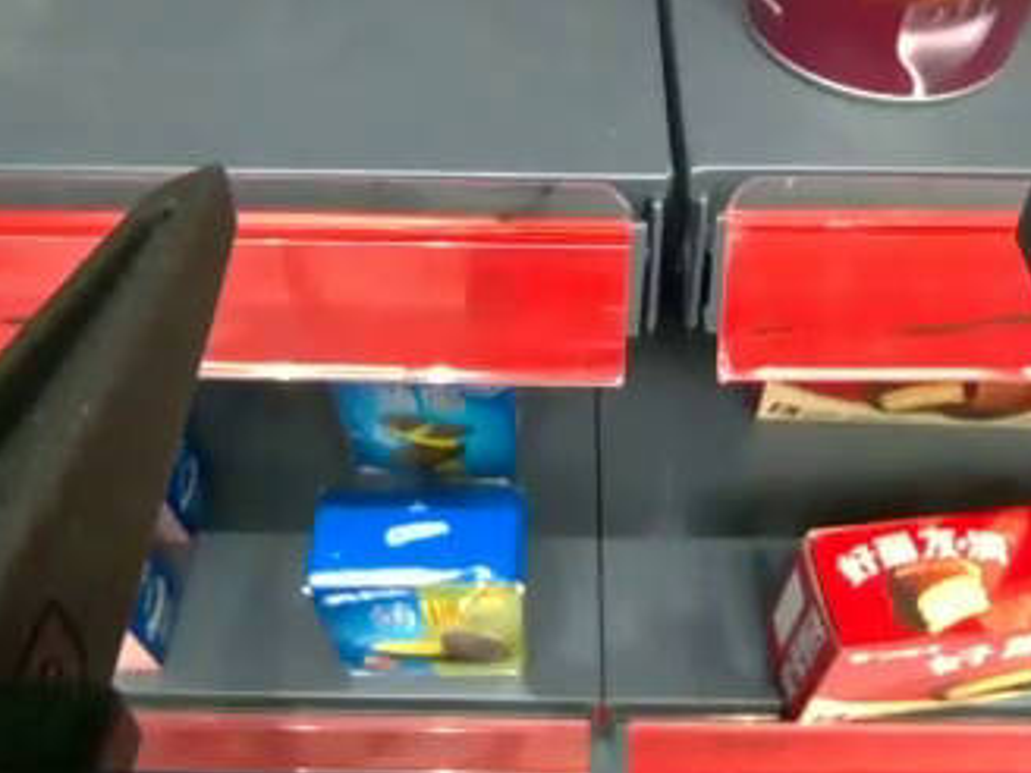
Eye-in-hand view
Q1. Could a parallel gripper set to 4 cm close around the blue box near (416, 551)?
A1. No.

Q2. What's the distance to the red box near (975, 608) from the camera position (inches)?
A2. 17.2 in.

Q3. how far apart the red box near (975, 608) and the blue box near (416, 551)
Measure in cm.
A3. 24.0 cm.

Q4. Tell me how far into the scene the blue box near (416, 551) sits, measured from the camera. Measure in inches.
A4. 16.8 in.

